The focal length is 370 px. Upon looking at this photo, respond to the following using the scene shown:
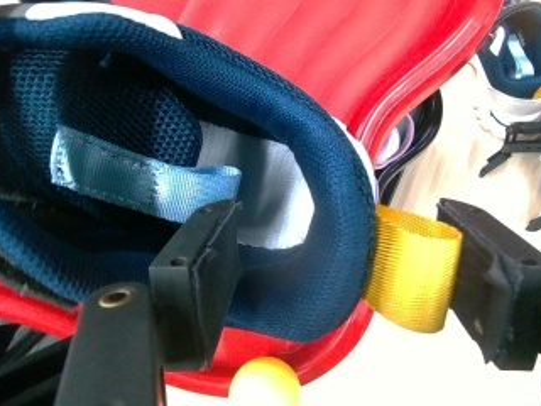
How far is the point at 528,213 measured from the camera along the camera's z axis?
0.423m

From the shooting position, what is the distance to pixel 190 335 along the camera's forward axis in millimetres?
77

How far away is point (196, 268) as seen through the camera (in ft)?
0.245

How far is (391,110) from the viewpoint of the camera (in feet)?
0.580

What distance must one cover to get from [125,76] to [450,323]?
0.461m

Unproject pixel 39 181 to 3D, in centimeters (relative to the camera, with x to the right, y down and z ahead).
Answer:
(-8.0, -0.7, 13.5)

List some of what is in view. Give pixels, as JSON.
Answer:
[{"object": "navy heel collar", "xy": [196, 102]}]

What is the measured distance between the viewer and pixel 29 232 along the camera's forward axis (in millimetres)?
100

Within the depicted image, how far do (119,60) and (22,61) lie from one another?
29 millimetres

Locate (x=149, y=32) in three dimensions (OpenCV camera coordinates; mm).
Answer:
(-34, -48, 107)

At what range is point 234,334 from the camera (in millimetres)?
169

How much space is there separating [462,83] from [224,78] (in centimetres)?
44.5

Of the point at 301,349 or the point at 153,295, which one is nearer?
the point at 153,295

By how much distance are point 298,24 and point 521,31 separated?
351 millimetres

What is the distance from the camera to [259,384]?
0.151 m

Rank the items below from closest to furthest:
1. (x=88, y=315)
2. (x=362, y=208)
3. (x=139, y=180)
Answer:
(x=88, y=315)
(x=362, y=208)
(x=139, y=180)

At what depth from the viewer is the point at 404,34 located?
17.6 centimetres

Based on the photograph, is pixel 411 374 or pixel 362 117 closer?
pixel 362 117
